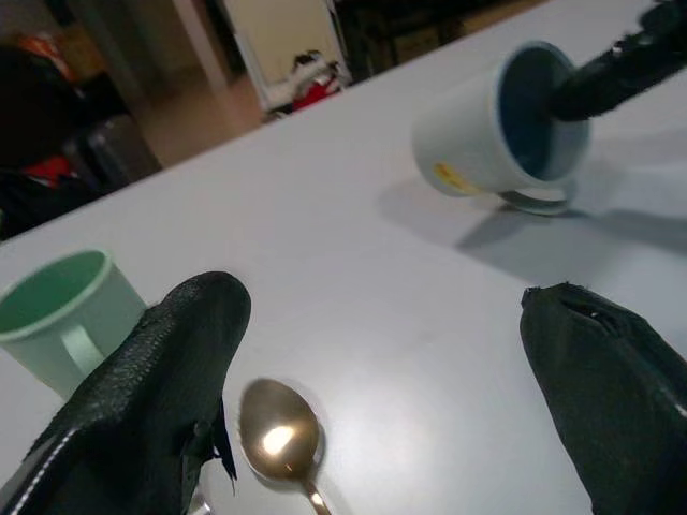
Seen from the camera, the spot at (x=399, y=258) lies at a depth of 0.310 m.
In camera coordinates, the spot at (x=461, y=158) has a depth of 0.262 m.
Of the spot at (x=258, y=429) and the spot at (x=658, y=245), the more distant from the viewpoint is the spot at (x=658, y=245).
